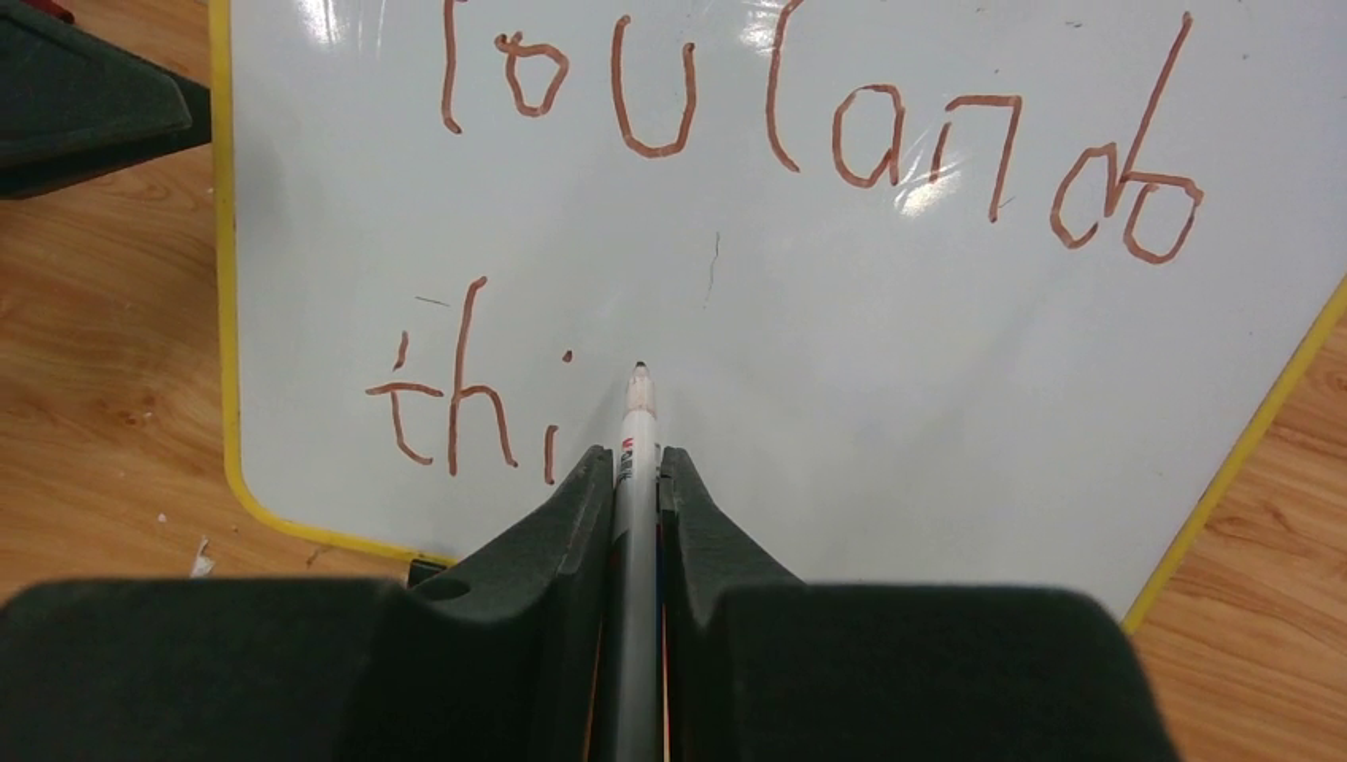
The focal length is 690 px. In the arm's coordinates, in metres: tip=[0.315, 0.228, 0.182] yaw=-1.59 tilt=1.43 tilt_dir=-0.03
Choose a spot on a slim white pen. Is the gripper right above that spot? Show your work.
Slim white pen: pixel (637, 437)
Spot straight below the gripper: (641, 466)
Error right in the image ~ -0.001 m
Error up in the image ~ 0.006 m
Image right, in the arm's axes = (cos(yaw), sin(yaw)) = (cos(-1.59), sin(-1.59)) = (-0.019, -1.000)
Image up, in the arm's axes = (-sin(yaw), cos(yaw)) = (1.000, -0.019)
Move = error right * image right + error up * image up = -0.001 * (-0.019, -1.000) + 0.006 * (1.000, -0.019) = (0.006, 0.001) m
Target = tip + move = (0.315, 0.228) + (0.006, 0.001) = (0.321, 0.229) m
Length of the move = sqrt(0.006**2 + 0.001**2) = 0.006 m
Lined up (within 0.02 m)? 0.006 < 0.02, so yes
